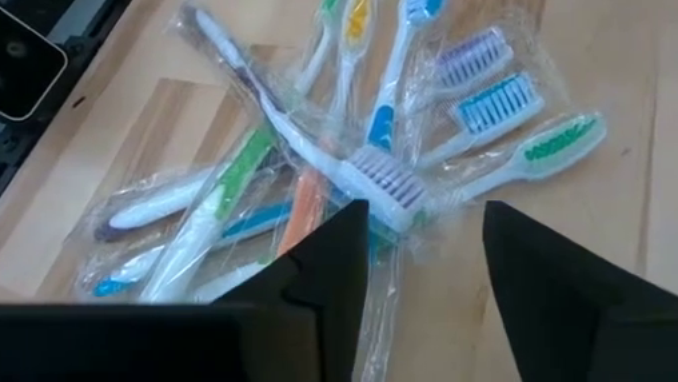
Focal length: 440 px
planar end effector move to the toothbrush near (490, 114) (centimeters; use signs: + is left and up):
(-3, 1)
fingertips to the toothbrush near (490, 114) along approach axis (centimeters):
5
